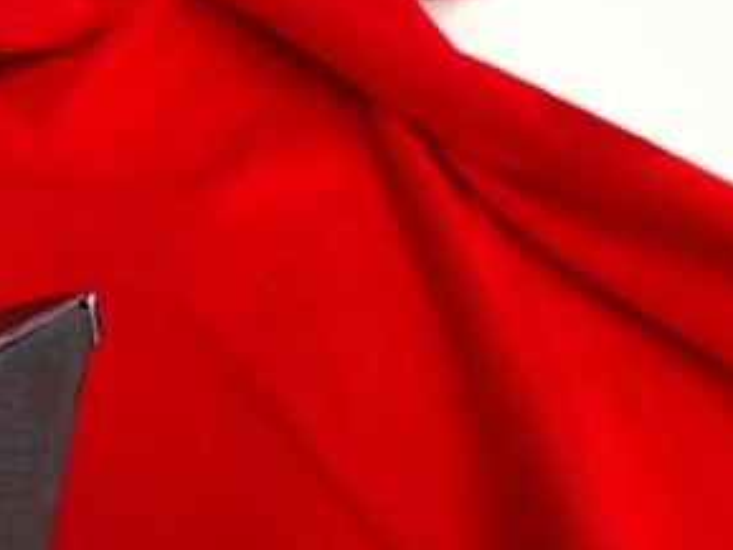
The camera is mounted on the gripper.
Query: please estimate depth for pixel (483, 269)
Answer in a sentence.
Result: The camera sees pixel (483, 269) at a depth of 20.4 cm.
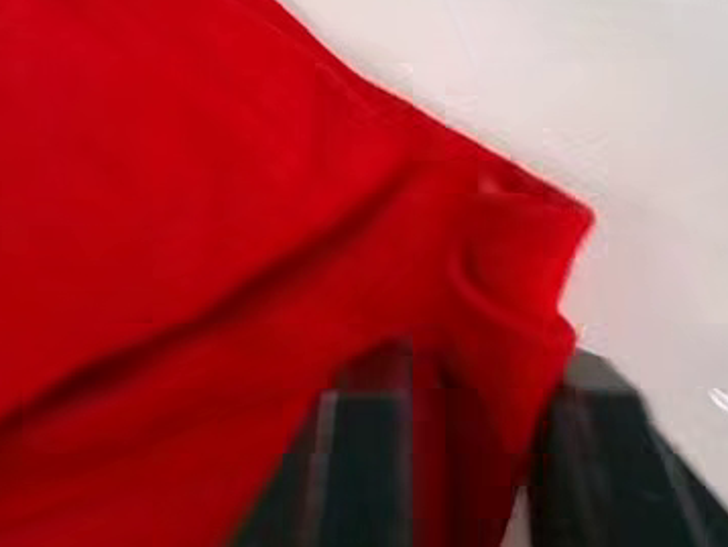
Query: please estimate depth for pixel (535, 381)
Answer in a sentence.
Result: The camera sees pixel (535, 381) at a depth of 7.5 cm.
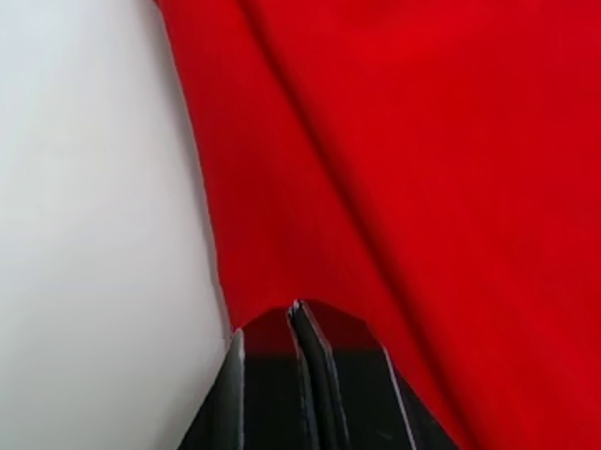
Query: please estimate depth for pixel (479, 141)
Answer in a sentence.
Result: The camera sees pixel (479, 141) at a depth of 13.7 cm.
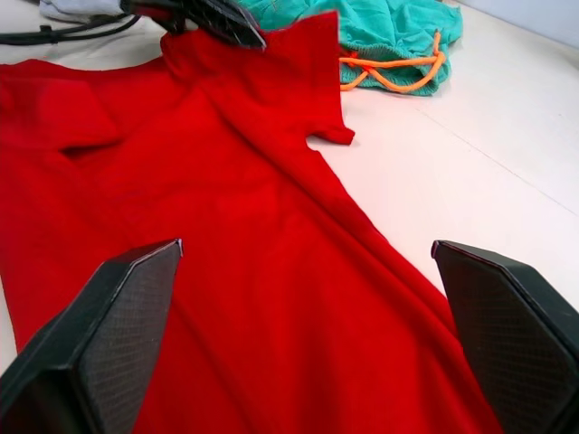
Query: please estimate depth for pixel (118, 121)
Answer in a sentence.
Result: The camera sees pixel (118, 121) at a depth of 26.6 cm.
